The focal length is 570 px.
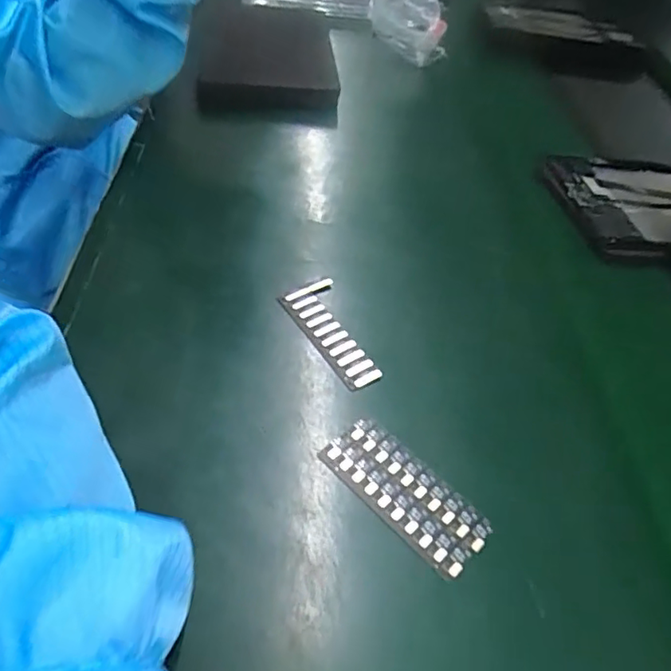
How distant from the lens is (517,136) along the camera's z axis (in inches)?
32.96

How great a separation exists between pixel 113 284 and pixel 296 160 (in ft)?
0.73

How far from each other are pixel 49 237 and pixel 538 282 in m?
0.57

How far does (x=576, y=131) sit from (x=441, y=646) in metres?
0.79

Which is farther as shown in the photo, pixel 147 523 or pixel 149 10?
pixel 149 10

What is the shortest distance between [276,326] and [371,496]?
14.2 cm

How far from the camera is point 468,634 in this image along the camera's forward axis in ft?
0.90

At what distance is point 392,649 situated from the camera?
0.27 meters

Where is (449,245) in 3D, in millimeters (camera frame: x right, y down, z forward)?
(93, -73, 465)

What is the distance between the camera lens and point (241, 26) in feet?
2.70

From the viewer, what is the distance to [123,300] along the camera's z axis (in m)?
0.42

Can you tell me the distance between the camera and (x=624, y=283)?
47.7 cm

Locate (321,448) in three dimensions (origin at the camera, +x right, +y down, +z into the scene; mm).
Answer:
(-8, 67, 339)

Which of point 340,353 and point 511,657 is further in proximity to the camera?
point 340,353

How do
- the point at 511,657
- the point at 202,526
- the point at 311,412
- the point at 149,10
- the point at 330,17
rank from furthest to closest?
the point at 330,17 > the point at 149,10 > the point at 311,412 > the point at 202,526 > the point at 511,657

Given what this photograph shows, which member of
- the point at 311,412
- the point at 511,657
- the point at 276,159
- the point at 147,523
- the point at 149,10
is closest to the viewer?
the point at 147,523

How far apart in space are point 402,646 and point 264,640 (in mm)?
65

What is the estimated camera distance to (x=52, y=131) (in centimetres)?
51.4

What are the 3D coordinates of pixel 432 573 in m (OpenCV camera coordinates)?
(0.050, 0.122, 0.295)

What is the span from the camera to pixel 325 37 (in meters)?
0.80

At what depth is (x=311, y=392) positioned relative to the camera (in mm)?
364

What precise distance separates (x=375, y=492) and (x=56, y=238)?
57.0cm

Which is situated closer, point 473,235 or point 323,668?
point 323,668
